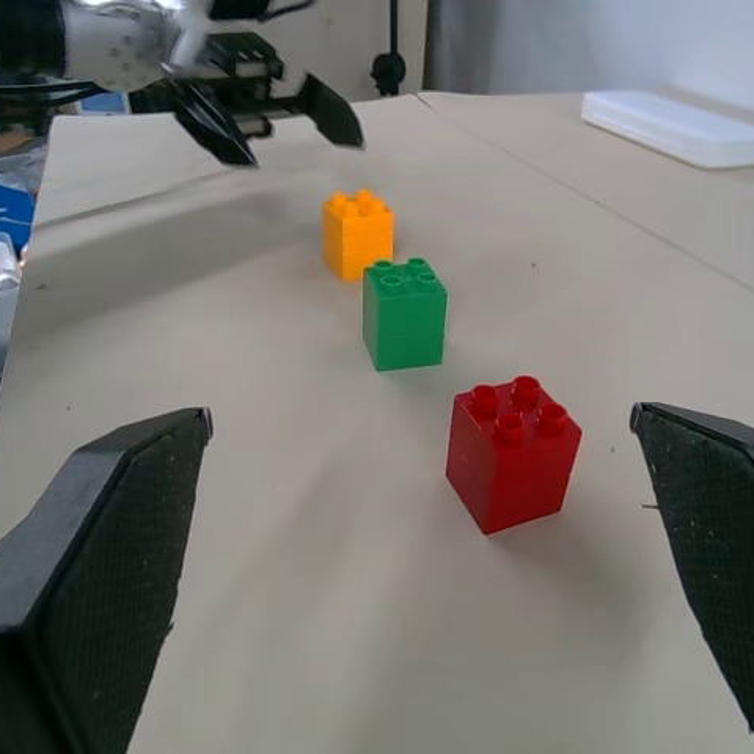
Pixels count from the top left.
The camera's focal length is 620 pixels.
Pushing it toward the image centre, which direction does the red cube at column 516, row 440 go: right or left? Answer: left
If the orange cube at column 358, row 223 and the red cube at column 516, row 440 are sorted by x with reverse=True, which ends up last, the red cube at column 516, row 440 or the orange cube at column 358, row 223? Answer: the orange cube
